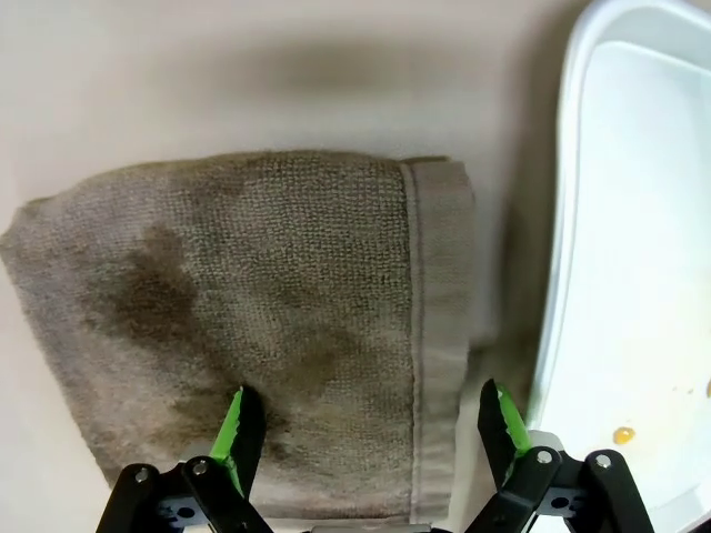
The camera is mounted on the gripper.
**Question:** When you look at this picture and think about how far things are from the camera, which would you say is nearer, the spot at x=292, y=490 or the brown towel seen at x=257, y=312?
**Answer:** The brown towel seen at x=257, y=312 is nearer.

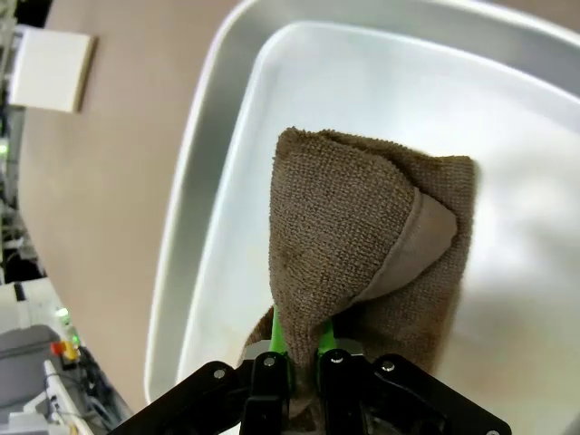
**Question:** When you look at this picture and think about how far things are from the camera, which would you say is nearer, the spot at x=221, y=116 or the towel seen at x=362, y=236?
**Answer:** The towel seen at x=362, y=236 is nearer.

